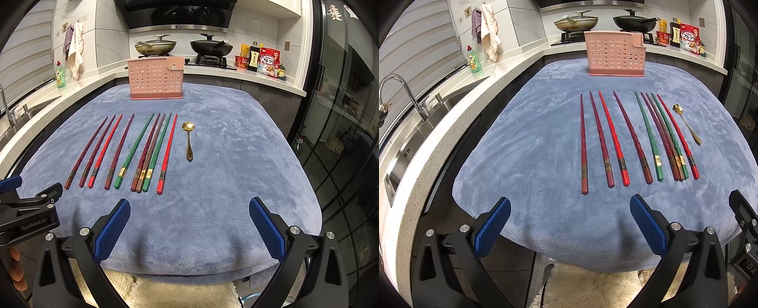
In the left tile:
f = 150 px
Need depth of the pink holder at (x=156, y=78) from the camera. Answer in millimeters.
Answer:
411
What's the distance from my viewpoint to the gold spoon at (x=189, y=140)? Answer in millimeters.
Answer:
294
Compared with the surface at (x=229, y=107), is the surface at (x=169, y=42) farther from the camera? Reply YES or NO.
Answer:
YES.
How much greater is the camera distance to the surface at (x=119, y=45) than to the surface at (x=79, y=114)? Answer in millimeters.
Answer:
482
Looking at this photo, what's the depth of the surface at (x=152, y=170)? Answer in millimeters.
Answer:
226
whether the surface at (x=227, y=175) is farther from the viewer than the surface at (x=297, y=99)
Reply YES or NO.
Answer:
NO.
Distance, the surface at (x=119, y=45) to the surface at (x=227, y=175)? Answer in millimeters.
Answer:
1361
